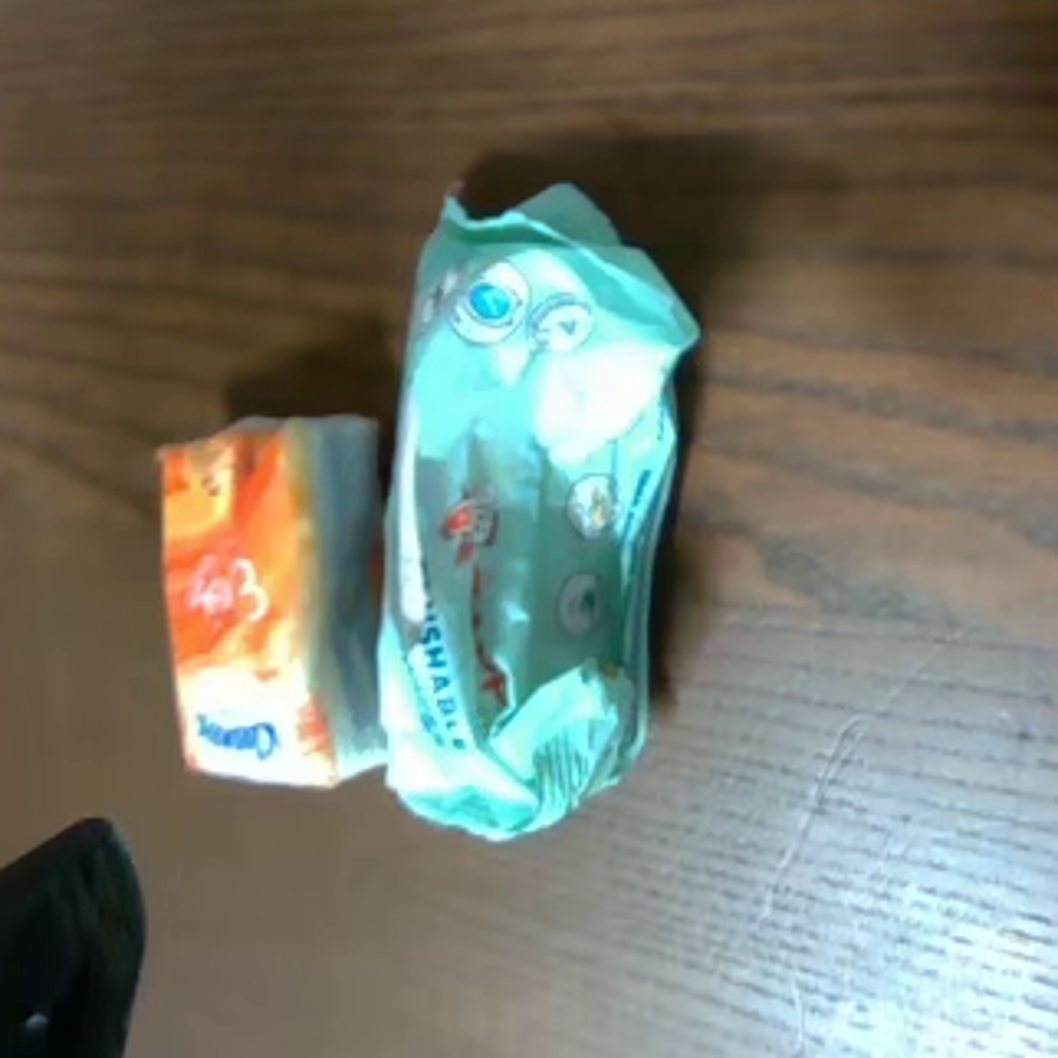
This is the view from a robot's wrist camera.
Q: Let's figure out how wide the teal wrapper near <533, 458> is. (in centimeters) Answer in a sentence.
A: A gripper closing on the teal wrapper near <533, 458> needs an opening of about 4.8 cm.
Q: nearer the camera? the teal wrapper near <533, 458> or the orange packet near <264, 487>
Answer in a sentence.
A: Of the orange packet near <264, 487> and the teal wrapper near <533, 458>, the one nearer the lens is the teal wrapper.
Q: I need the length of the teal wrapper near <533, 458>. (in centimeters) Answer in a sentence.
A: The longest measurement of the teal wrapper near <533, 458> is around 11.5 cm.
